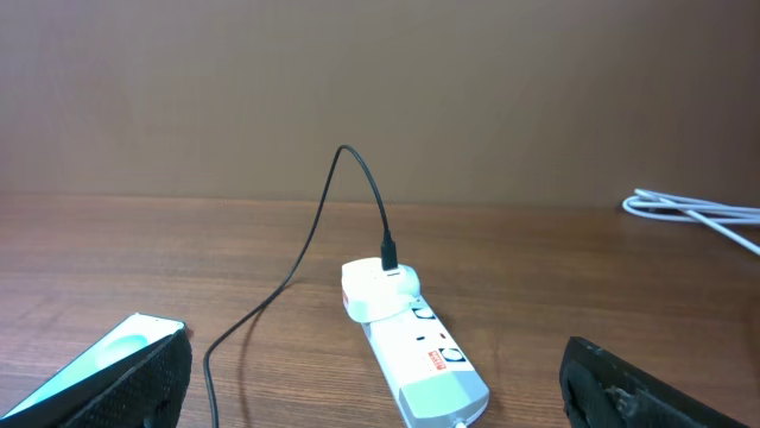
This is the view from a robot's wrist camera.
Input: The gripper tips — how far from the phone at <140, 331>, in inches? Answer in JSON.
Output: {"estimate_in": 14.1}
